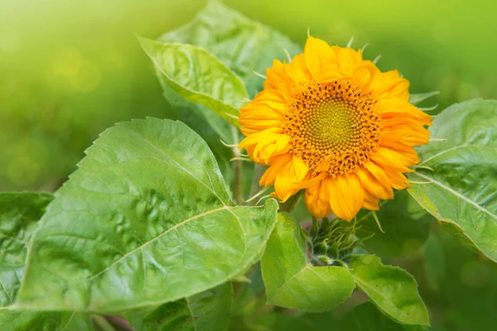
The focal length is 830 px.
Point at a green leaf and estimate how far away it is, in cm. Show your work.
Location: (142, 225)
Endpoints: (26, 275), (274, 200)
Size in pixels = sqrt((274 - 26)^2 + (275 - 200)^2) = 259 px
Actual size ≈ 15.9 cm
Depth = focal length * actual size / size in pixels = 830 * 15.9 / 259 = 51.0 cm
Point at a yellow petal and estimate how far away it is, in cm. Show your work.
Location: (346, 196)
Endpoints: (345, 175), (347, 220)
Size in pixels = sqrt((347 - 345)^2 + (220 - 175)^2) = 45 px
Actual size ≈ 3.1 cm
Depth = focal length * actual size / size in pixels = 830 * 3.1 / 45 = 57.2 cm
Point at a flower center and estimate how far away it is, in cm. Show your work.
Location: (333, 127)
Endpoints: (285, 120), (379, 134)
Size in pixels = sqrt((379 - 285)^2 + (134 - 120)^2) = 95 px
Actual size ≈ 6.6 cm
Depth = focal length * actual size / size in pixels = 830 * 6.6 / 95 = 57.7 cm
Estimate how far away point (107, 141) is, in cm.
53.3
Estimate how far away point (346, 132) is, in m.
0.578
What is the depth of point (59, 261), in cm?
47.4
